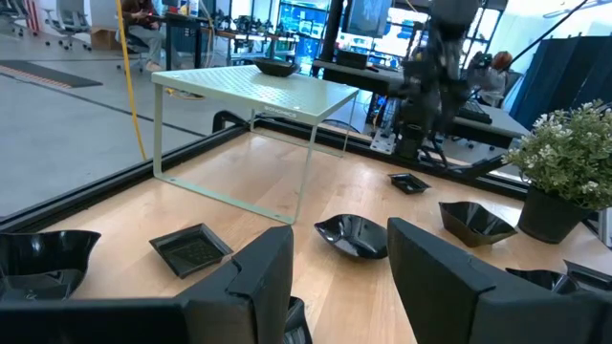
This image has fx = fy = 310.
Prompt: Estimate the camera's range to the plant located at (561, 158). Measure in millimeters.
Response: Roughly 424 millimeters.

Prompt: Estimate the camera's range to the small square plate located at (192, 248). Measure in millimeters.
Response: Roughly 326 millimeters.

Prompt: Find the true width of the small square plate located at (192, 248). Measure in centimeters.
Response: roughly 5.7 centimeters

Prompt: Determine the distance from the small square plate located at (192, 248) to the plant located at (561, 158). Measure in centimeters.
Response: It's about 49.4 centimeters.

